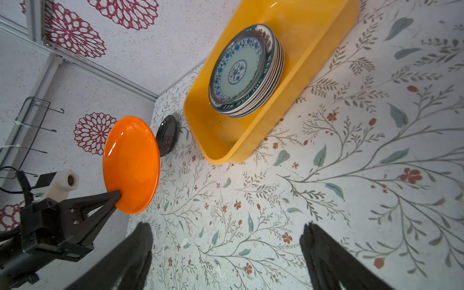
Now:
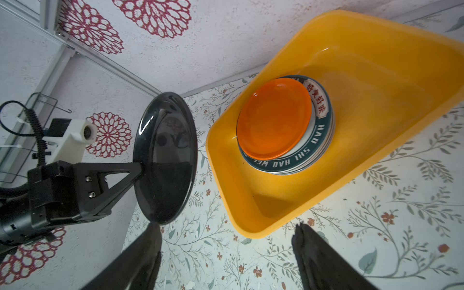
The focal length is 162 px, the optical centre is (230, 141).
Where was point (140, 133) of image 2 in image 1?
moved
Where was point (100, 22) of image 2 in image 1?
[81, 26]
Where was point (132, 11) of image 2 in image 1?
[106, 8]
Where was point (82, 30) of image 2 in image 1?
[66, 37]
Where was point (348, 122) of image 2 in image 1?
[296, 55]
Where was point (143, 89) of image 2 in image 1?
[130, 89]
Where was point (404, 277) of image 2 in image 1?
[347, 156]
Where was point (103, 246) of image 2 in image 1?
[107, 240]
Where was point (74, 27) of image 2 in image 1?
[59, 36]
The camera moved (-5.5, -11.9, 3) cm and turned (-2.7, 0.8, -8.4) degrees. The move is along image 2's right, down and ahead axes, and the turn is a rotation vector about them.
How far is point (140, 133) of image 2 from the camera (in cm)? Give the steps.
In image 1: it moved, so can't triangulate
Depth ≈ 24.6 cm
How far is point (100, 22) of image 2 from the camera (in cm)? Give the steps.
In image 1: (81, 26)
Lens distortion: small, but non-square pixels can throw off triangulation
Depth ≈ 47.2 cm
